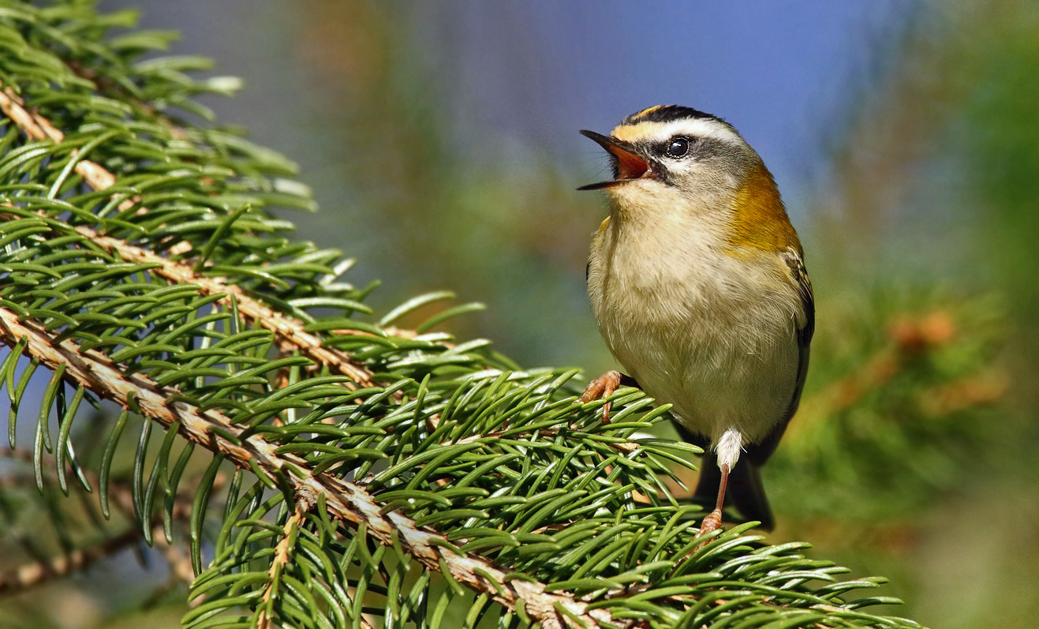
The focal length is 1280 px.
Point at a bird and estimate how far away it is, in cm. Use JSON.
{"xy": [702, 295], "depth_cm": 22.7}
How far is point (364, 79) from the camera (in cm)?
26.3
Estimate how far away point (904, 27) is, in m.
0.254
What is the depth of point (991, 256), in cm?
24.7
